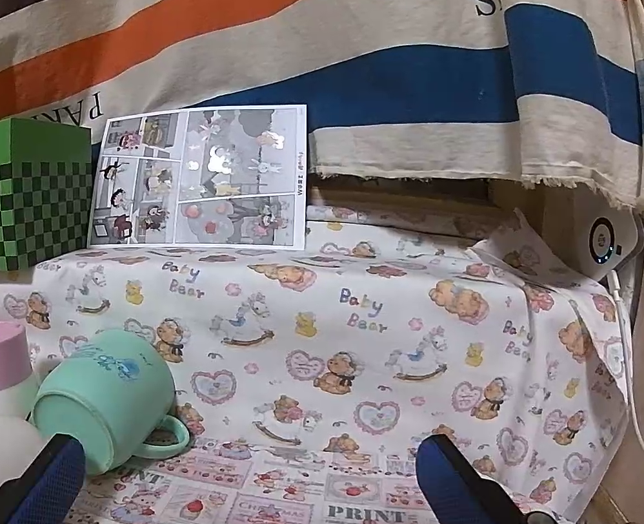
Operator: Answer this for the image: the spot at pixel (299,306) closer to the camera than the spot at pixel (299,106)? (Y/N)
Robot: Y
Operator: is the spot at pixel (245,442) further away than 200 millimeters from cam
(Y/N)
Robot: Y
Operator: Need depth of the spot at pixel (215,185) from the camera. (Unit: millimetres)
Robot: 383
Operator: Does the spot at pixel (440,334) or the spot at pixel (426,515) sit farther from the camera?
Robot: spot at pixel (440,334)
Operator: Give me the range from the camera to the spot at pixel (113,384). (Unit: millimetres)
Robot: 229
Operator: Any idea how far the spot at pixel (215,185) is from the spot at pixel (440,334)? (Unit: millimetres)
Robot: 253
